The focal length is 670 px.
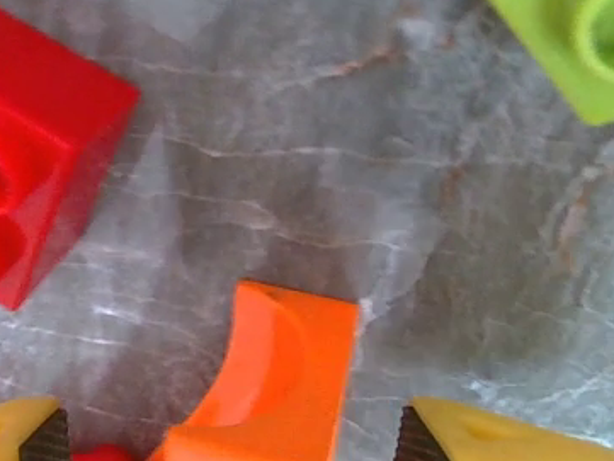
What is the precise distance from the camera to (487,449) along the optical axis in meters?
0.078

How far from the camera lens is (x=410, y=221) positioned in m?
0.092

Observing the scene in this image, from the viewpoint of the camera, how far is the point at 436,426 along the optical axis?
0.275 feet

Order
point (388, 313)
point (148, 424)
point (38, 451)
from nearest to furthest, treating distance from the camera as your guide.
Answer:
point (38, 451), point (388, 313), point (148, 424)

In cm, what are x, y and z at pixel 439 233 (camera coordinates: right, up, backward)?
(1.8, 0.0, -9.2)

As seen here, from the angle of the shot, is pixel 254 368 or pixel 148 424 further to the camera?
pixel 148 424

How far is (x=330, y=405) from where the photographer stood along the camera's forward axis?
8.7cm

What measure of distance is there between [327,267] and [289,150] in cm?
1.9

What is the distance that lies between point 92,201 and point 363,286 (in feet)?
0.139

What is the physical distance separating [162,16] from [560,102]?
4.9cm

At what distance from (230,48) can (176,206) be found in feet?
0.088

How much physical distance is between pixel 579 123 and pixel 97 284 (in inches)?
3.02

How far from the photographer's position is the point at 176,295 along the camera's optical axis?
0.355 ft

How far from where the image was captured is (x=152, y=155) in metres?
0.094

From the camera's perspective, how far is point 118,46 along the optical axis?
8.6 centimetres

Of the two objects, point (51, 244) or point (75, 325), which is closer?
point (51, 244)

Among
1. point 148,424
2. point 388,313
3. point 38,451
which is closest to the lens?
point 38,451

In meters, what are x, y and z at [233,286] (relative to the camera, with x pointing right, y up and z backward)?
(-0.012, -0.009, -0.104)

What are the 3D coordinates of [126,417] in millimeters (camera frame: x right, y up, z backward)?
(-35, -36, -128)

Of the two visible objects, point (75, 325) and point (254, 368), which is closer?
point (254, 368)

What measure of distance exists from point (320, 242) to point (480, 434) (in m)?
0.032

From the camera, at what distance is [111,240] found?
0.105 meters

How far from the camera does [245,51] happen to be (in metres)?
0.083
